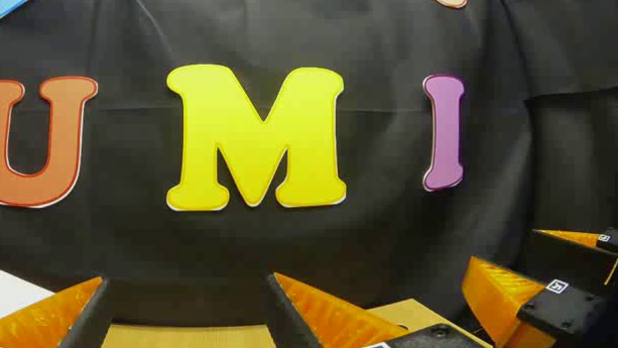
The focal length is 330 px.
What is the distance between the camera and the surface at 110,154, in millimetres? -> 484 mm
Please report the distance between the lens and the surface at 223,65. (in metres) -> 0.556 m
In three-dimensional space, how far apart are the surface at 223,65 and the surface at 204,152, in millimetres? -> 193 mm
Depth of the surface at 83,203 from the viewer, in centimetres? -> 46.7 cm
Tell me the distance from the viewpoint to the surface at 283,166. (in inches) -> 23.6 in
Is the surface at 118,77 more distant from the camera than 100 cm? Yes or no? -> no
